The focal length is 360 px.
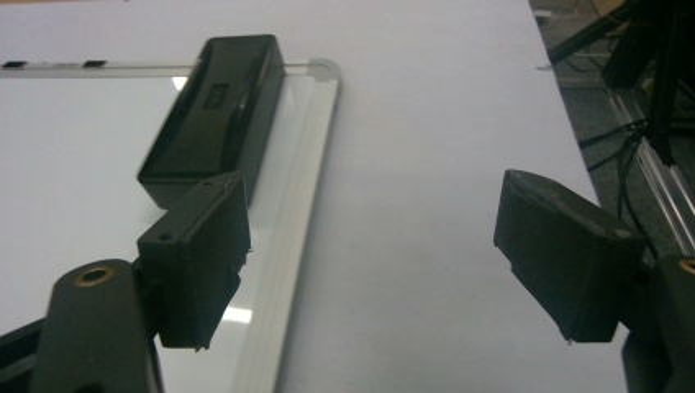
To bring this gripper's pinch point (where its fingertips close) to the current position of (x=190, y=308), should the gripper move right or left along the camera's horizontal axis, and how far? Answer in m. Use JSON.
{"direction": "left", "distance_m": 0.041}

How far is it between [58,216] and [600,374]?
27.5 cm

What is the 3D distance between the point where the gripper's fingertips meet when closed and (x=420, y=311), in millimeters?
66

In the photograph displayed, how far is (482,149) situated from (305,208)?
0.110 meters

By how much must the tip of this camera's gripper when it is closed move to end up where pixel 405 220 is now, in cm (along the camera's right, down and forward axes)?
(2.2, 0.4, 7.2)

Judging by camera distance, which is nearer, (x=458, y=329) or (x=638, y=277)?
(x=638, y=277)

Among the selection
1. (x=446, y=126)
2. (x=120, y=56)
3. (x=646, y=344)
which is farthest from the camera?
(x=120, y=56)

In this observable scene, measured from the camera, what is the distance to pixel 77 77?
0.278 metres

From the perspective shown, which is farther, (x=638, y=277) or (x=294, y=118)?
(x=294, y=118)

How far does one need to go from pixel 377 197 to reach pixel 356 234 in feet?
0.085

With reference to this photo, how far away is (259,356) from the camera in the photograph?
0.146 metres

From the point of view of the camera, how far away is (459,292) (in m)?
0.160

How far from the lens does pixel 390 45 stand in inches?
11.13

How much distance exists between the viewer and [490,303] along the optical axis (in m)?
0.156

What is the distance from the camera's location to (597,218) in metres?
0.075

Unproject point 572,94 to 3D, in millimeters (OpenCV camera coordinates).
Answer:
(722, -329, 1123)

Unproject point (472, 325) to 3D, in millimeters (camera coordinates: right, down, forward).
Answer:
(54, 55, 151)

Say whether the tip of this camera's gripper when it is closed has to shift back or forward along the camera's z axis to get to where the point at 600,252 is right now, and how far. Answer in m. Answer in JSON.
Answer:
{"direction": "back", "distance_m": 0.042}

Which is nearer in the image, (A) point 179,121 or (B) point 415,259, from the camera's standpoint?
(B) point 415,259

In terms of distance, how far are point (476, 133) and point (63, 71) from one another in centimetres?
31.8

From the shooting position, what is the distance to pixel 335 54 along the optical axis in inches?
11.05

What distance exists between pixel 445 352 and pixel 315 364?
54 mm

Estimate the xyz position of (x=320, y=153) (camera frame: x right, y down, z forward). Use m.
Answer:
(-0.015, -0.026, 0.206)

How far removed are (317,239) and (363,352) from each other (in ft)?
0.194

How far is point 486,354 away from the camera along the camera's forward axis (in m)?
0.144

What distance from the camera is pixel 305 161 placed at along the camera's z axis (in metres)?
0.203

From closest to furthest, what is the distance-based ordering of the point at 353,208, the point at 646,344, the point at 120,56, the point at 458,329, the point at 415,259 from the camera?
the point at 646,344 → the point at 458,329 → the point at 415,259 → the point at 353,208 → the point at 120,56
